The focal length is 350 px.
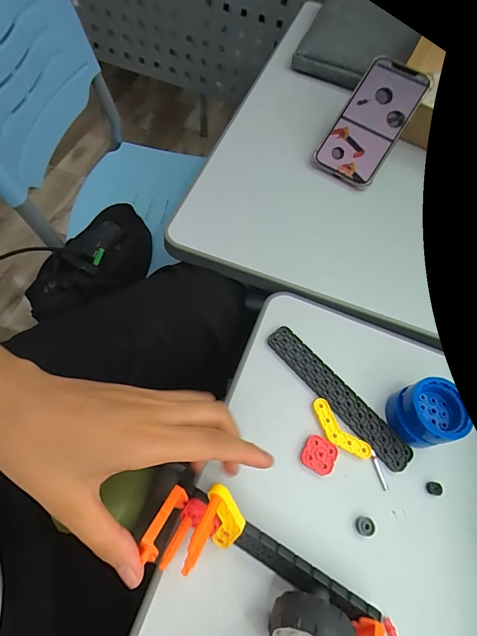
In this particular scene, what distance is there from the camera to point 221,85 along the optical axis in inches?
47.75

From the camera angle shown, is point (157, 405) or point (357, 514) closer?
point (157, 405)

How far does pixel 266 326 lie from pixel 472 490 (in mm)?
212

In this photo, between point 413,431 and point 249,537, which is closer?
point 249,537

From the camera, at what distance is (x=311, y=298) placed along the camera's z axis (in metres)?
0.35

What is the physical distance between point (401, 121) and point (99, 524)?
1.764 feet

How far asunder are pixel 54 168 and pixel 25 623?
1372 mm

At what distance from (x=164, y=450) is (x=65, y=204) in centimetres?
116.9

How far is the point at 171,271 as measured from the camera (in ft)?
1.23

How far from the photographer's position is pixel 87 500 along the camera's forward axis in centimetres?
19.4

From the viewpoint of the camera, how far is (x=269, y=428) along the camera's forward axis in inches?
11.35

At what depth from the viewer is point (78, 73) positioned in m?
0.71

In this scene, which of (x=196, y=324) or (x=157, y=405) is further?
(x=196, y=324)

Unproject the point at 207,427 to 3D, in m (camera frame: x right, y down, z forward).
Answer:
(-0.019, 0.067, 0.216)

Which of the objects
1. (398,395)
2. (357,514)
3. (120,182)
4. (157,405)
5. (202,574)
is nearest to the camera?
(157,405)

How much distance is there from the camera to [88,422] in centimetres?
19.1

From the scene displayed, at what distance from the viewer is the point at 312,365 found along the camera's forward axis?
0.32 metres

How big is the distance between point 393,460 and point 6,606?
37.2 cm

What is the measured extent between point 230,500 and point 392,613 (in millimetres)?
141

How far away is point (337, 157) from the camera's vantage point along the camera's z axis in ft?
1.51

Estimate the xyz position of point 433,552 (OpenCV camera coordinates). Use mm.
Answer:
(143, 172, 259)

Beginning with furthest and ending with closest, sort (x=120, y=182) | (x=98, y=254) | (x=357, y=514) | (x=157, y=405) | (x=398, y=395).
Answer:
(x=120, y=182)
(x=98, y=254)
(x=398, y=395)
(x=357, y=514)
(x=157, y=405)

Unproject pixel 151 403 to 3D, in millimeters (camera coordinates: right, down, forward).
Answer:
(-53, 52, 215)
